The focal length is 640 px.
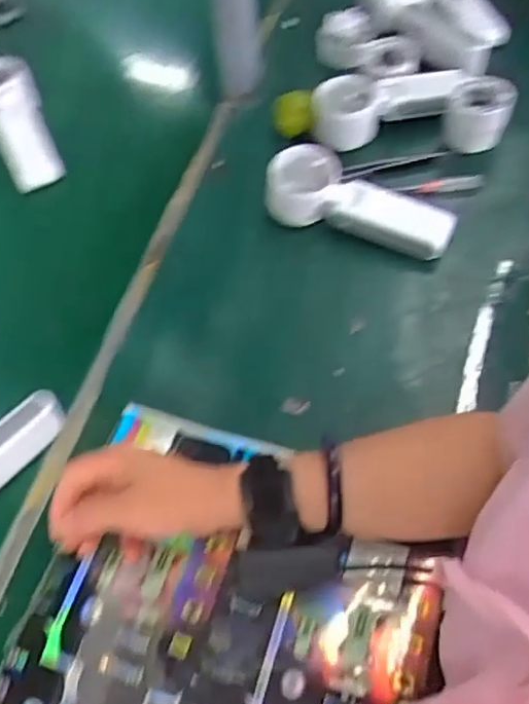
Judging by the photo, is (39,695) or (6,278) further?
(6,278)

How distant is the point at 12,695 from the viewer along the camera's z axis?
406 mm

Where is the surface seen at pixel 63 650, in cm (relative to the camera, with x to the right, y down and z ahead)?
(-13.7, 20.3, 42.0)

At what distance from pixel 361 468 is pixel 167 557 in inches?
6.16

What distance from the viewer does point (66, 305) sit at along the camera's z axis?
0.956 m

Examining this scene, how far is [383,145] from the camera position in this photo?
0.663m

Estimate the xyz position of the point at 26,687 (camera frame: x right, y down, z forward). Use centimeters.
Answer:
(-15.8, 22.3, 40.9)

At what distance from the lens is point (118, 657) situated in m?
0.422

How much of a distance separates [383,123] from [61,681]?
0.568 m

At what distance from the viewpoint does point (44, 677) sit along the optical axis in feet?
1.350

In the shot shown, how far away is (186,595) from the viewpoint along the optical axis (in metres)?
0.442

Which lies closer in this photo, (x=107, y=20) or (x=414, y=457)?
(x=414, y=457)

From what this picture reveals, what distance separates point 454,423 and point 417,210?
0.231 m

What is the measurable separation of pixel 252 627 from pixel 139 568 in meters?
0.092

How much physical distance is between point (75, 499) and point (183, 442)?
104 mm

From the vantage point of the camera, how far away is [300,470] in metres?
0.424

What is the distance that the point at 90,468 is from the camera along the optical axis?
1.406ft

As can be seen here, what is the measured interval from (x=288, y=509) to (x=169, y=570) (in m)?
0.105

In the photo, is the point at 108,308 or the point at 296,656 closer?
the point at 296,656

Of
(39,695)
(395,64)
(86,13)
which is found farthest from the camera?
(86,13)

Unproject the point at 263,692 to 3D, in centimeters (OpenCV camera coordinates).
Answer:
(0.0, 22.3, 40.7)

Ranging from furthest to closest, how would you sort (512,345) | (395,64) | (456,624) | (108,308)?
(108,308) → (395,64) → (512,345) → (456,624)

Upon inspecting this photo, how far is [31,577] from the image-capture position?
438mm
